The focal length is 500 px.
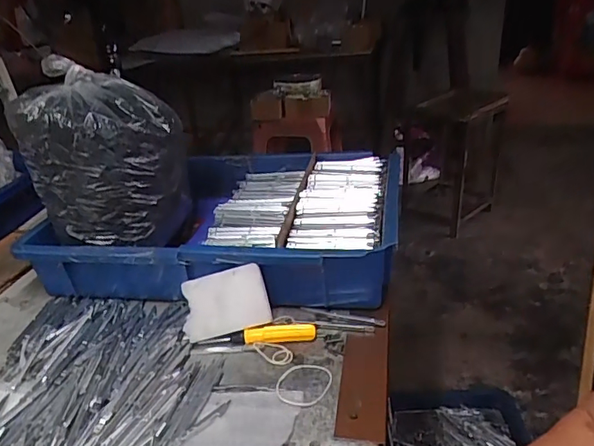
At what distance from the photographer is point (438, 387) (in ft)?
3.87

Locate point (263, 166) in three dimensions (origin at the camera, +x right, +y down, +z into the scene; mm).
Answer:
(-48, -80, 714)

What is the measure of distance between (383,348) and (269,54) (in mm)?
1347

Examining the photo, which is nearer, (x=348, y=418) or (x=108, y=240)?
(x=348, y=418)

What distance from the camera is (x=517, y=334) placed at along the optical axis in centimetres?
133.5

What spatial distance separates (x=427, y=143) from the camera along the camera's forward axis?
191.4 centimetres

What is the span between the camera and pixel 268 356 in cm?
47.1

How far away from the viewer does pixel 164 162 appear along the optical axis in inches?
22.21

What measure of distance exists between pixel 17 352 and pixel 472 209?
5.000ft

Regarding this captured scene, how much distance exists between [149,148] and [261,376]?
270 millimetres

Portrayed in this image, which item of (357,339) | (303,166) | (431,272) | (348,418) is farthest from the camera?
(431,272)

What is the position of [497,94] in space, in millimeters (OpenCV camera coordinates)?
(862, -552, 2213)

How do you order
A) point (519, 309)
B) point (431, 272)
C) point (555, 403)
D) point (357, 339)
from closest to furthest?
point (357, 339)
point (555, 403)
point (519, 309)
point (431, 272)

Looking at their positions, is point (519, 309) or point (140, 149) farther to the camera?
point (519, 309)

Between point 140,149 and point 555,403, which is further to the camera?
point 555,403

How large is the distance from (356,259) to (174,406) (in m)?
0.21

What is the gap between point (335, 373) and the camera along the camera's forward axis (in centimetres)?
44.4

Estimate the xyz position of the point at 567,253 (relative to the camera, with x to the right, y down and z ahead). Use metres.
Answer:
(0.820, 0.092, 1.574)

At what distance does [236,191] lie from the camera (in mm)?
682

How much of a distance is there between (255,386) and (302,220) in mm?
198

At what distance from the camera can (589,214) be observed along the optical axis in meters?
1.69

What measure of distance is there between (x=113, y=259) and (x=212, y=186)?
24.4 centimetres

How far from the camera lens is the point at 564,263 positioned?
151.6 centimetres
